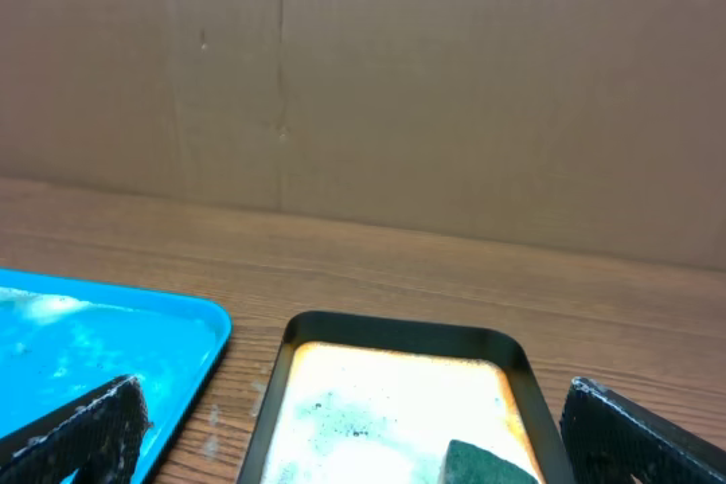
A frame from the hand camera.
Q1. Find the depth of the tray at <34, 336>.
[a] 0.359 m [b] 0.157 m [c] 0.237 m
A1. [a]

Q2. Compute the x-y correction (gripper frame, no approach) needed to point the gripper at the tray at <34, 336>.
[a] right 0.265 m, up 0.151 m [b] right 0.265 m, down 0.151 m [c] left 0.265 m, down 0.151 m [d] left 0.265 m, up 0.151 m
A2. [c]

